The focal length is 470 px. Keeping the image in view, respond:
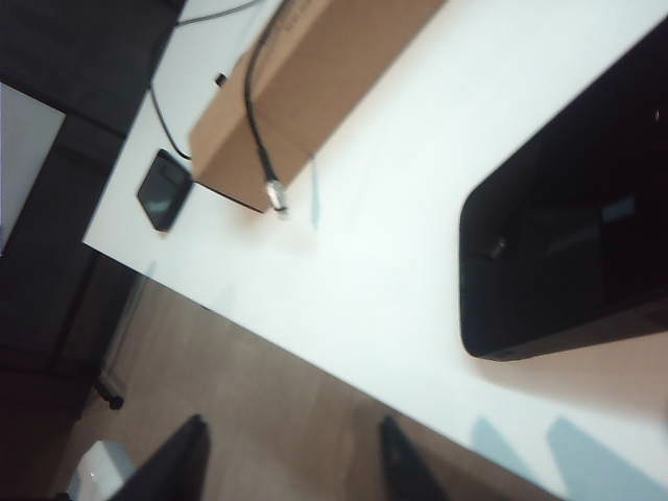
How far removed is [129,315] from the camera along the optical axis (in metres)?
2.774

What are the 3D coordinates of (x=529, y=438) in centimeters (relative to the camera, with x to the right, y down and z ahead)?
(7.2, 7.2, 18.0)

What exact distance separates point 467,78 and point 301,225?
0.148m

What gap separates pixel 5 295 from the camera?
2.396 meters

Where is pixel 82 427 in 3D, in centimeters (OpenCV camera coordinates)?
(-146.7, 101.9, 272.2)

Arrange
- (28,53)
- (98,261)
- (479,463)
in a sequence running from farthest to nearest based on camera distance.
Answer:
(98,261), (28,53), (479,463)

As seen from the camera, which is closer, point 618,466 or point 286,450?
point 618,466

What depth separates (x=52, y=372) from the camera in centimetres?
257.7

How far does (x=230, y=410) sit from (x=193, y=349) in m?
0.453

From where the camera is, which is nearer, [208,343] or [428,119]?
[428,119]

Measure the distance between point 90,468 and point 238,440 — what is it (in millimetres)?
1231

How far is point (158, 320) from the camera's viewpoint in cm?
244.6

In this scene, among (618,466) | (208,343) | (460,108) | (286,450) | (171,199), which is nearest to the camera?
(618,466)

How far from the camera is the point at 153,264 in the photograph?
53.5cm

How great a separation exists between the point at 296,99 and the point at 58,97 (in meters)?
2.586

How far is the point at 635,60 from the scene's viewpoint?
0.558 feet

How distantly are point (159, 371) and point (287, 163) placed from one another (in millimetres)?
2143

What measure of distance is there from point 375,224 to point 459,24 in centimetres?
13.5

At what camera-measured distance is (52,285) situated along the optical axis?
99.74 inches

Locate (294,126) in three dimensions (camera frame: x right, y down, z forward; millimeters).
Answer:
(-32, -88, 341)

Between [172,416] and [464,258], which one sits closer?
[464,258]

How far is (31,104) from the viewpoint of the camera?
6.370ft

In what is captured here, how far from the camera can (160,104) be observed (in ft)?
2.499
